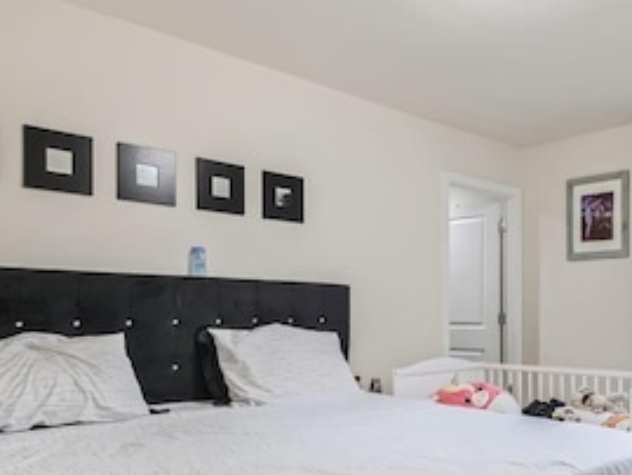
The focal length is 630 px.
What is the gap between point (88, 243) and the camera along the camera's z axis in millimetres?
3039

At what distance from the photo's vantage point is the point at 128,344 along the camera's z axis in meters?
2.92

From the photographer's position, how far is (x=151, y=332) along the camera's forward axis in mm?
2988

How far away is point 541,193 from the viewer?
4748 millimetres

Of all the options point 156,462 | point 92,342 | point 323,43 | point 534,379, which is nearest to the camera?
point 156,462

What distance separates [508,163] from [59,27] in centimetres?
308

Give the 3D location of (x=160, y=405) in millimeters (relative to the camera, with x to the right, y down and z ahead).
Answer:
(-652, 758, 2919)

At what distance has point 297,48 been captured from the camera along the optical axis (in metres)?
3.35

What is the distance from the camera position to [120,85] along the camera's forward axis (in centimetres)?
318

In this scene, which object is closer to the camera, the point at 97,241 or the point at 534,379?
the point at 97,241

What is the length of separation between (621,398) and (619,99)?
1849 millimetres

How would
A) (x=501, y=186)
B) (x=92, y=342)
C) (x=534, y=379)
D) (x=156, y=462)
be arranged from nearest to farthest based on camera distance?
(x=156, y=462) < (x=92, y=342) < (x=534, y=379) < (x=501, y=186)

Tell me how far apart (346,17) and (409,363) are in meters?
2.10

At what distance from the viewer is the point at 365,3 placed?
284 cm

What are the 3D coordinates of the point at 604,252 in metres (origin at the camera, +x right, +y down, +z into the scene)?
(2.07, 0.10, 4.21)

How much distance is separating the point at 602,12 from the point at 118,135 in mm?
2220

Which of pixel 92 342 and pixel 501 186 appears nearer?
pixel 92 342

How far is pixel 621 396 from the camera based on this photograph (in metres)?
3.17

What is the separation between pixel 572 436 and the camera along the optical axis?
192 cm

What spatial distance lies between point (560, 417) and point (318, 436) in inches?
62.6

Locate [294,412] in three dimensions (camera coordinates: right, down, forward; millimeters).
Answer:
(-69, 726, 2595)

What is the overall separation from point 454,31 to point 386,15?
1.14ft
